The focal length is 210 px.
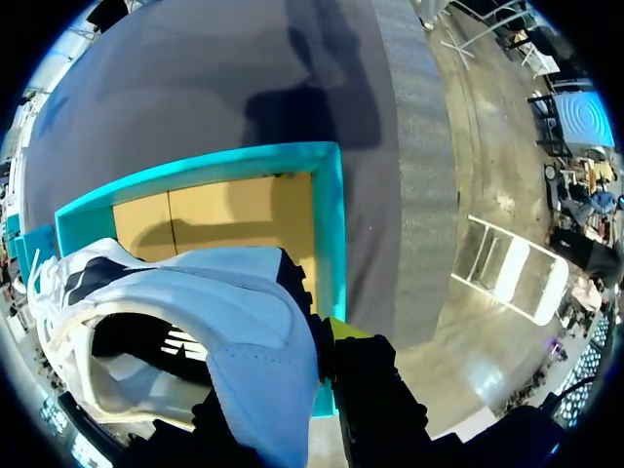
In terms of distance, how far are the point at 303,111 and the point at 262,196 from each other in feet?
0.42

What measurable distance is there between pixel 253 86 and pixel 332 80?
0.11 meters

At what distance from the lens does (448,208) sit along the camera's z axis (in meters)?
0.28

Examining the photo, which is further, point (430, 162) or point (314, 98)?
point (430, 162)

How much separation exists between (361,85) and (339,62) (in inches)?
1.97

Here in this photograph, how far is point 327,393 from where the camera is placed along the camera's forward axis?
22.2cm

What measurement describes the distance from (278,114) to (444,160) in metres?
0.27

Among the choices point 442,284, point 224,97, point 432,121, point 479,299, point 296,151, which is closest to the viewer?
point 296,151

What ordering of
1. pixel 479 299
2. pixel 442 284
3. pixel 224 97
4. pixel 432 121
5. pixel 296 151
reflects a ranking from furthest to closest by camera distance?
pixel 479 299 → pixel 442 284 → pixel 432 121 → pixel 224 97 → pixel 296 151

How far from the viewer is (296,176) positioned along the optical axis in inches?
10.04

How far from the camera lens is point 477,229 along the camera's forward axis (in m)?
1.10

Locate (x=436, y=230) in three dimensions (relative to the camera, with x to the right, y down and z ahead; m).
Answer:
(0.203, -0.013, 0.289)

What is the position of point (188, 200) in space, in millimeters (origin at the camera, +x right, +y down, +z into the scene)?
(-170, -54, 249)

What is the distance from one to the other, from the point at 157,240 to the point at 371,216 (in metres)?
0.33

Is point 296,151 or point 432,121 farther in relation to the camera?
point 432,121

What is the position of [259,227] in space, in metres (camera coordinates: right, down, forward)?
(-0.066, -0.015, 0.266)

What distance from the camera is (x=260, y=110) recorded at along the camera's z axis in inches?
9.19

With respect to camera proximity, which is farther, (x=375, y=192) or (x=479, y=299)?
(x=479, y=299)

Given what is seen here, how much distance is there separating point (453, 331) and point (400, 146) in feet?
5.75

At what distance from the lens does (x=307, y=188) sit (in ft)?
0.85

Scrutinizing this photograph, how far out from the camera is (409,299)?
31.2 centimetres

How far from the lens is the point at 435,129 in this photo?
255mm

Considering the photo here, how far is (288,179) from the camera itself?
25.5 centimetres
